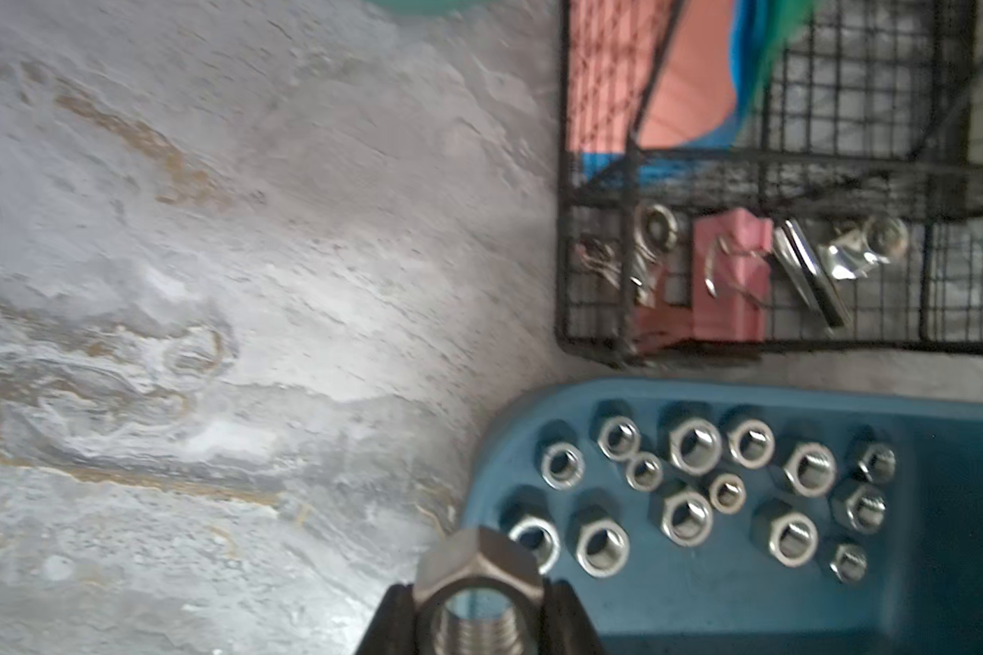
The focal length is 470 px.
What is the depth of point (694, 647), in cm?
22.1
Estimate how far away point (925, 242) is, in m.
0.225
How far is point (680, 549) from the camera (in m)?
0.218
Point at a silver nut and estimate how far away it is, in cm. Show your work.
Pixel: (859, 501)
Edges: (831, 500), (885, 513)
Size in the image = sqrt((885 - 831)^2 + (513 - 500)^2) = 56 px
Physical size ≈ 2.7 cm
Depth = focal length * physical size / size in the image = 470 * 2.7 / 56 = 22.7 cm
